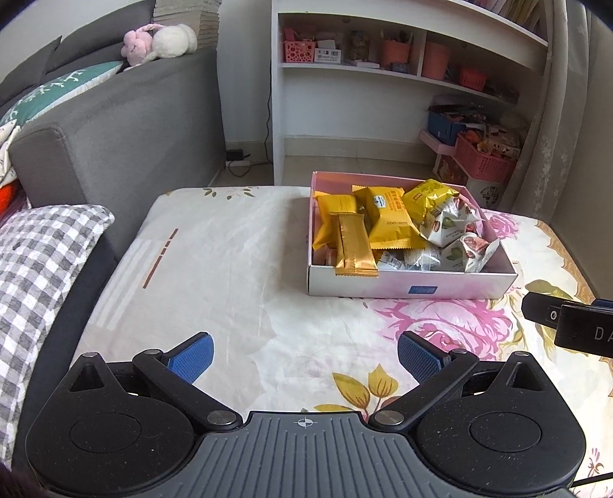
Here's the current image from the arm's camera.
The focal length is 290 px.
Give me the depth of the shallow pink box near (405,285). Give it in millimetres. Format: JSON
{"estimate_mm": 286}

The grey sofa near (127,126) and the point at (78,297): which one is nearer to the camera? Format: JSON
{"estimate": "point at (78,297)"}

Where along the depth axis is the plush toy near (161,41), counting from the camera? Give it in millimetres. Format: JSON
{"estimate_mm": 500}

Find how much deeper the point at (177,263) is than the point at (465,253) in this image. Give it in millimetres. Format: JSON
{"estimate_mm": 52}

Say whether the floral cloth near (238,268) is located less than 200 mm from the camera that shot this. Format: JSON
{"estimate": false}

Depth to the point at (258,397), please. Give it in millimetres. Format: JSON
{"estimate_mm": 230}

